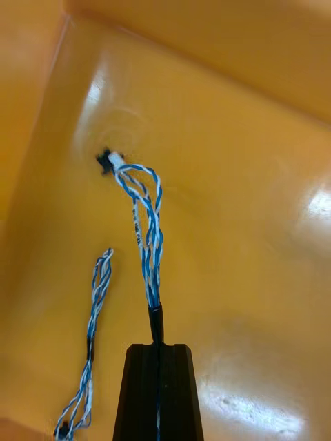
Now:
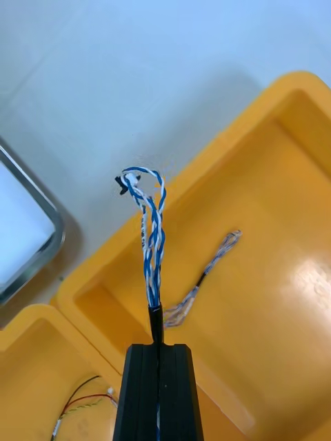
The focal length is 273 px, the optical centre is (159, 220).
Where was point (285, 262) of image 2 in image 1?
[216, 268]
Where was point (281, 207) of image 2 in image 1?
[165, 175]
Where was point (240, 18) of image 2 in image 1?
out of view
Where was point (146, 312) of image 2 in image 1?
[41, 416]
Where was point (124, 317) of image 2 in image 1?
out of view
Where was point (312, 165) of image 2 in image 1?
[188, 70]
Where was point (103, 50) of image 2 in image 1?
out of view
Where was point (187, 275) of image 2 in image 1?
[69, 346]
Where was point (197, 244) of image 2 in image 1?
[58, 294]
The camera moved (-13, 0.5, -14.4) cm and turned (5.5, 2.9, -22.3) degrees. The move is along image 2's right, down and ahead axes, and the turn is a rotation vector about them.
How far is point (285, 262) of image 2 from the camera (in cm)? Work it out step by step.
Match in image 1: (216, 268)
Lens distortion: small
Corrected for the turn = (216, 268) rotated by (-5.5, -2.9, 22.3) degrees = (175, 310)
Parallax in x = 175 - 285 = -110 px
Pixels from centre = 175 - 159 = 16 px
Depth = (focal length * move right - pixels from centre * move ahead) / parallax = (273 * (-13) - 16 * (-14.4)) / (-110) = (-3549 - (-230.4)) / (-110) = -3318.6 / (-110) = 30.2 cm
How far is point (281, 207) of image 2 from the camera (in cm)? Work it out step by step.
Match in image 1: (165, 175)
Lens distortion: small
Corrected for the turn = (165, 175) rotated by (-5.5, -2.9, 22.3) degrees = (163, 204)
Parallax in x = 163 - 281 = -118 px
Pixels from centre = 163 - 159 = 4 px
Depth = (focal length * move right - pixels from centre * move ahead) / parallax = (273 * (-13) - 4 * (-14.4)) / (-118) = (-3549 - (-57.6)) / (-118) = -3491.4 / (-118) = 29.6 cm
